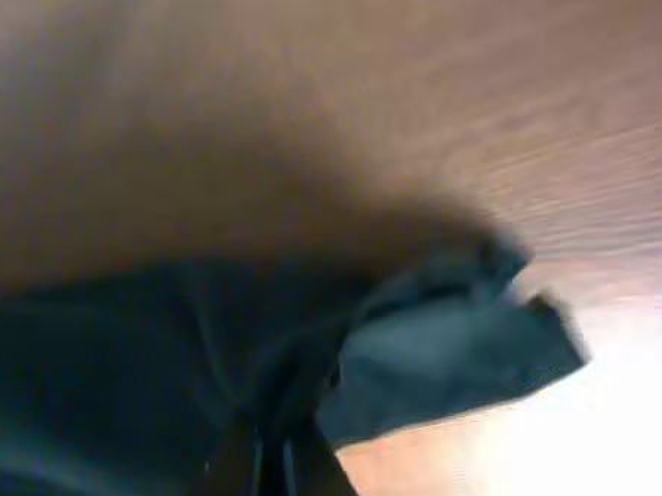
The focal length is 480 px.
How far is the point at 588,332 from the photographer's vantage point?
0.899 ft

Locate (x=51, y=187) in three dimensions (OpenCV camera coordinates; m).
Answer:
(-0.206, -0.045, 0.331)

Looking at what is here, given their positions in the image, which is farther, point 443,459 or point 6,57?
point 6,57

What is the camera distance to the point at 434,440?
0.943ft

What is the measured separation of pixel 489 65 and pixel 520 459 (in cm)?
22.1

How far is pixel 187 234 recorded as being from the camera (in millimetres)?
313

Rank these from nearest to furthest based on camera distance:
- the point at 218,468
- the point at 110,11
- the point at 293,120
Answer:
the point at 218,468, the point at 293,120, the point at 110,11

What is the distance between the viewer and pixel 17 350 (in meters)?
0.323

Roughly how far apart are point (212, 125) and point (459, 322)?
196mm

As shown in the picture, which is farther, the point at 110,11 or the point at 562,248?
the point at 110,11

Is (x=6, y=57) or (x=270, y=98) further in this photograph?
(x=6, y=57)

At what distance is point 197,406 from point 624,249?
0.261m

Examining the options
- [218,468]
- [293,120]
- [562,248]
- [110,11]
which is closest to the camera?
[218,468]

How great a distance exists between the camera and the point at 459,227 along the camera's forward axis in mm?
285

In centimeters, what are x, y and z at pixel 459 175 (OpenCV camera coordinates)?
(7.2, -4.1, 28.5)

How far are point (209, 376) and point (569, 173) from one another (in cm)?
24.1

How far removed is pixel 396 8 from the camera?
0.291 meters

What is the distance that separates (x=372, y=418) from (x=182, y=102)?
23.5 cm

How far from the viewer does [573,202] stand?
0.275 meters

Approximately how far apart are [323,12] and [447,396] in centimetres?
24.1

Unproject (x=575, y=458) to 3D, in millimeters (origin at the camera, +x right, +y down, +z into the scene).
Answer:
(131, 114, 276)

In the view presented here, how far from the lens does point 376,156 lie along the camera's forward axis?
29.3 centimetres

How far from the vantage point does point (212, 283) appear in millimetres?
305
